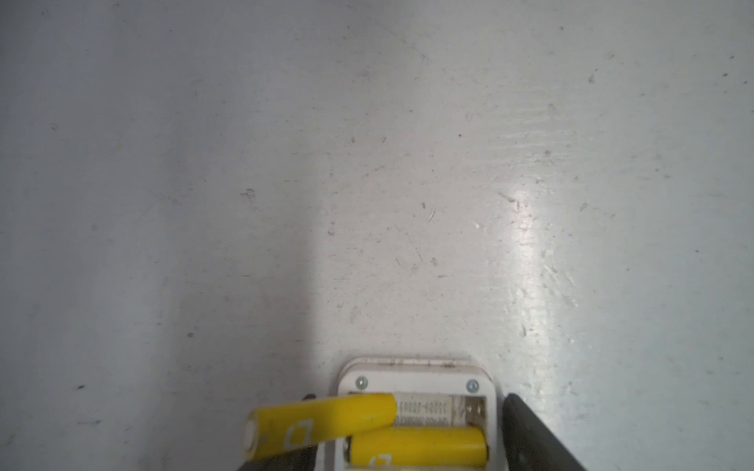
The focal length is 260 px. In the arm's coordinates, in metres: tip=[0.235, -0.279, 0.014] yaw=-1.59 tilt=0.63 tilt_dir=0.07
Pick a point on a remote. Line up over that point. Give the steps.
Remote: at (416, 377)
Going straight down, the gripper lands at: (403, 410)
Offset right in the picture ≈ 0.005 m
Offset up in the picture ≈ 0.012 m
Picture right, in the arm's axes = (cos(yaw), sin(yaw)) = (cos(-1.59), sin(-1.59)) = (-0.019, -1.000)
Picture up, in the arm's axes = (-sin(yaw), cos(yaw)) = (1.000, -0.019)
Move = offset right · picture right + offset up · picture up = 0.005 · (-0.019, -1.000) + 0.012 · (1.000, -0.019) = (0.012, -0.005) m
Goal = tip + move = (0.235, -0.279) + (0.012, -0.005) = (0.247, -0.284) m
Length of the move = √(0.012² + (-0.005)²) = 0.013 m
Already lined up (within 0.02 m)? 0.013 < 0.02, so yes
